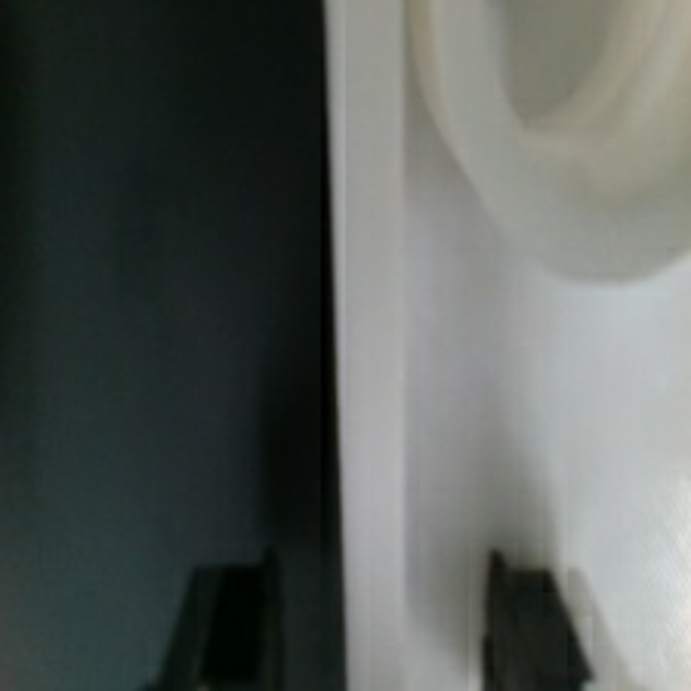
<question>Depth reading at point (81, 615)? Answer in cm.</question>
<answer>9.4</answer>
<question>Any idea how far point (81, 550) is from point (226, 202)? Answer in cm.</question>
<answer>4.8</answer>
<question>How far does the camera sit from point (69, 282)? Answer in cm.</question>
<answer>8.0</answer>
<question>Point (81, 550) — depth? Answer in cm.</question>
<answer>9.1</answer>
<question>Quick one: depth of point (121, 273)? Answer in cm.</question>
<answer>7.9</answer>
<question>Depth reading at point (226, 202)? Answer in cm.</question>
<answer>7.6</answer>
